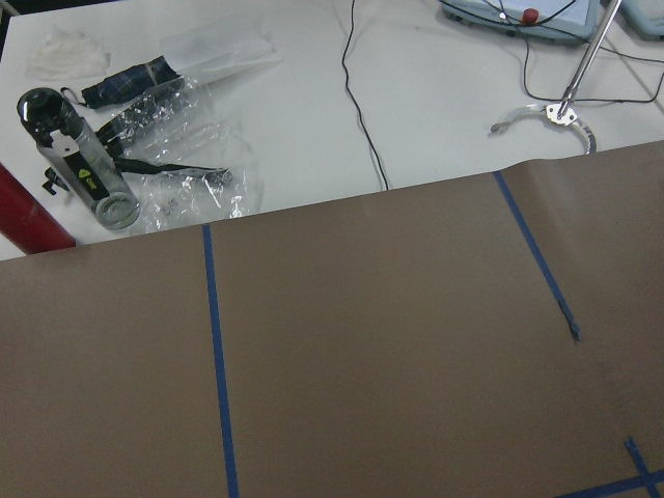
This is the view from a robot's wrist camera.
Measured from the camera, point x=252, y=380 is 53 cm away.
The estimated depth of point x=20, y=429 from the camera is 51 cm.
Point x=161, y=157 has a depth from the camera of 76 cm.
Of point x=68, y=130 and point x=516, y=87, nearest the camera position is point x=68, y=130.
